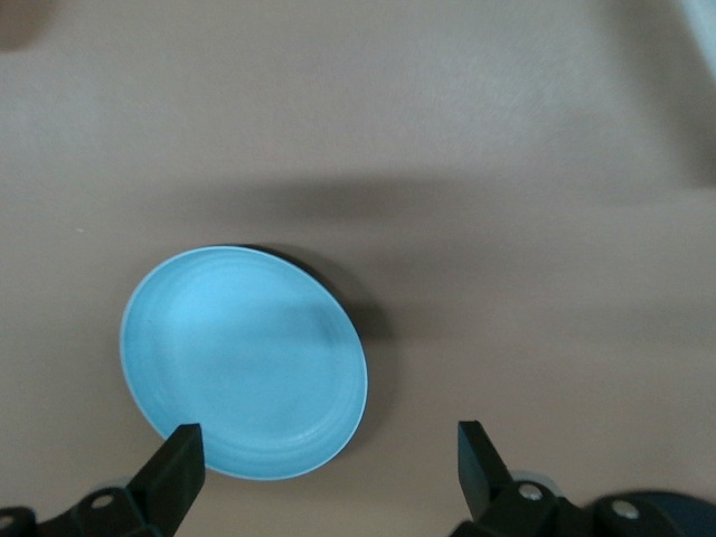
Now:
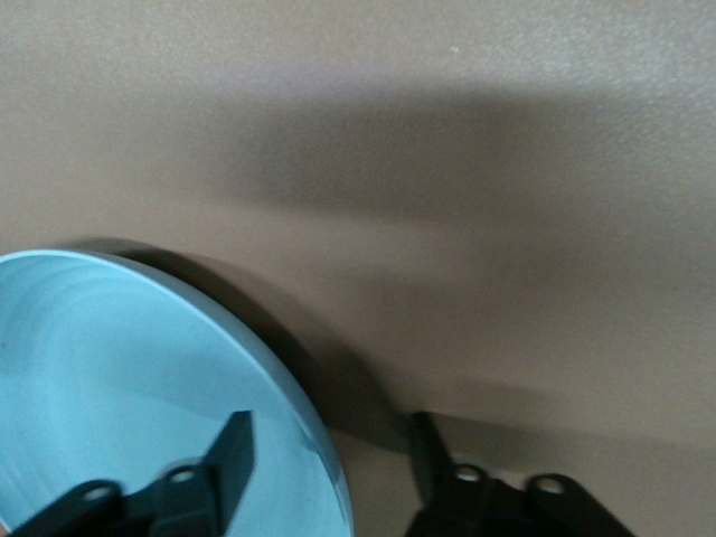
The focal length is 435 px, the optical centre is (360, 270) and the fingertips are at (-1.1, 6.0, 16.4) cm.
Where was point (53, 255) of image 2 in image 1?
[194, 252]
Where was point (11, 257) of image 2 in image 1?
[170, 261]
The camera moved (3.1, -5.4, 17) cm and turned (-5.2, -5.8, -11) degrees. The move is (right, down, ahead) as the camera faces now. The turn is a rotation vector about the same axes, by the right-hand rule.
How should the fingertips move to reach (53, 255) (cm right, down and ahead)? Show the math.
Match in image 1: (194, 252)
Lens distortion: small
Without the rotation = (194, 252) rotated by (5.2, 5.8, 11) degrees = (251, 187)
Shift in x = 251 − 53 = 198 px
Pixels from centre = 251 − 360 = -109 px
Depth = (focal length × move right − pixels from centre × move ahead) / shift = (435 × 3.1 − (-109) × 17) / 198 = (1348.5 − (-1853)) / 198 = 3201.5 / 198 = 16.2 cm
Right of the camera ≈ -11.6 cm
Down from the camera ≈ -0.6 cm
Offset = (right, down, depth) − fingertips = (-11.6, -0.6, 16.2) − (-1.1, 6.0, 16.4) = (-10.5, -6.6, -0.2) cm
Between the fingers? no
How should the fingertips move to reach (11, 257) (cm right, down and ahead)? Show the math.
Match in image 1: (170, 261)
Lens distortion: small
Without the rotation = (170, 261) rotated by (5.2, 5.8, 11) degrees = (227, 192)
Shift in x = 227 − 11 = 216 px
Pixels from centre = 227 − 360 = -133 px
Depth = (focal length × move right − pixels from centre × move ahead) / shift = (435 × 3.1 − (-133) × 17) / 216 = (1348.5 − (-2261)) / 216 = 3609.5 / 216 = 16.7 cm
Right of the camera ≈ -13.6 cm
Down from the camera ≈ -0.5 cm
Offset = (right, down, depth) − fingertips = (-13.6, -0.5, 16.7) − (-1.1, 6.0, 16.4) = (-12.5, -6.5, 0.3) cm
Between the fingers? no
